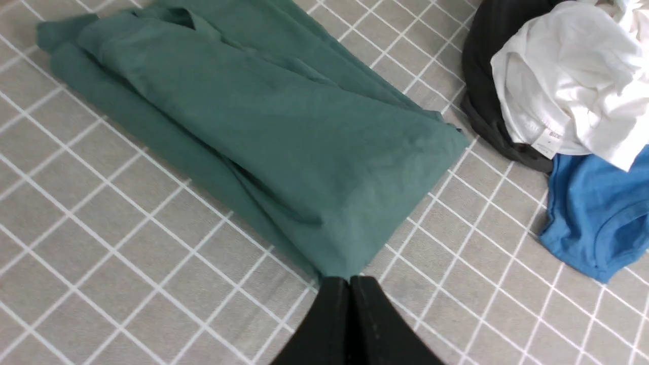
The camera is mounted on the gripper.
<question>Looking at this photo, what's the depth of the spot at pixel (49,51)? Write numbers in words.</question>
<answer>four hundred thirty-two millimetres</answer>
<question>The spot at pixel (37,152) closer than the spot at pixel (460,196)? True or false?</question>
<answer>true</answer>
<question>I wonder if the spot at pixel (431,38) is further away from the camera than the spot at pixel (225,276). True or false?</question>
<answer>true</answer>
